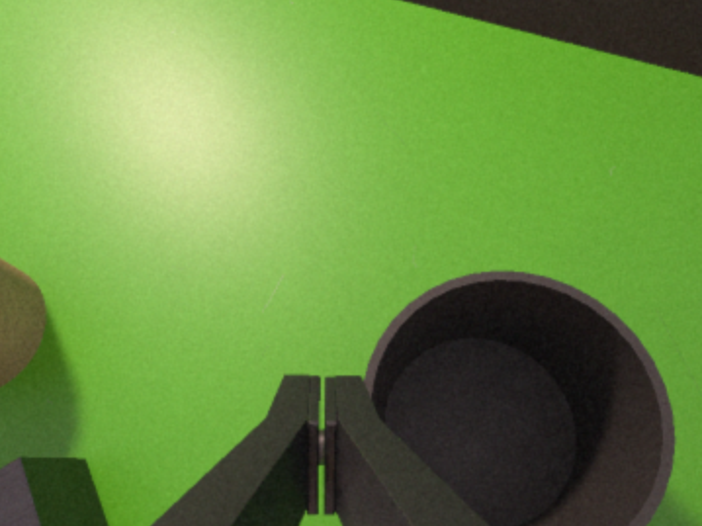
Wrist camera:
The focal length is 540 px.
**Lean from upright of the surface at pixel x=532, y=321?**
approx. 0°

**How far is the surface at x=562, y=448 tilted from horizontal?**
approx. 0°

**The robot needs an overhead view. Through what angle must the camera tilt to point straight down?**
approx. 21°

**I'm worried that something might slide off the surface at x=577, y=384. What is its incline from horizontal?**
approx. 90°

